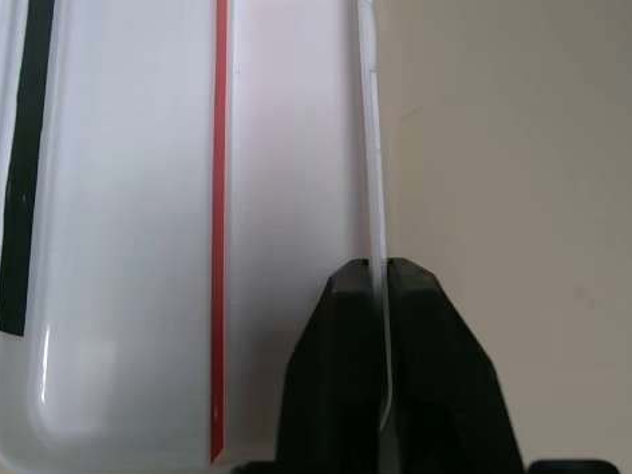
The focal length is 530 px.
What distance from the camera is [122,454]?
111 millimetres

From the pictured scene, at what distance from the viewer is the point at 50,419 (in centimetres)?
11.4

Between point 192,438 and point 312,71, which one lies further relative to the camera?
point 312,71

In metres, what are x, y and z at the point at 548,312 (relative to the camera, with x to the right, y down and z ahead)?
(0.053, 0.017, 0.116)

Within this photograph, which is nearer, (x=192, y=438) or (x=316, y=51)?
(x=192, y=438)

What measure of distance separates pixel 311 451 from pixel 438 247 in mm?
68

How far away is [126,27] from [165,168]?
0.04 metres

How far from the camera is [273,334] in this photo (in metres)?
0.12

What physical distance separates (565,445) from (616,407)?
0.046 feet

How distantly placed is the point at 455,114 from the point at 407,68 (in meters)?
0.02

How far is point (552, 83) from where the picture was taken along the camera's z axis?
0.432 ft

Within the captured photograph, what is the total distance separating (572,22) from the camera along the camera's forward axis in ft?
0.45

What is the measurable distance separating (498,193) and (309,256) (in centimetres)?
4.8

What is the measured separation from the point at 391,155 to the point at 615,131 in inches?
2.17

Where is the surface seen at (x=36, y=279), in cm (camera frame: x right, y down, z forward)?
(-6.2, 0.9, 11.8)

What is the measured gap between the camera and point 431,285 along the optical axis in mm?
97

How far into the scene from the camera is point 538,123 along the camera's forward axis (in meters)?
0.13

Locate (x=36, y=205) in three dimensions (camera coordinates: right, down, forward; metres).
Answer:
(-0.063, -0.007, 0.122)

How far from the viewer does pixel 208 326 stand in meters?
0.12

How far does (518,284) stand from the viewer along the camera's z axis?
0.390 feet
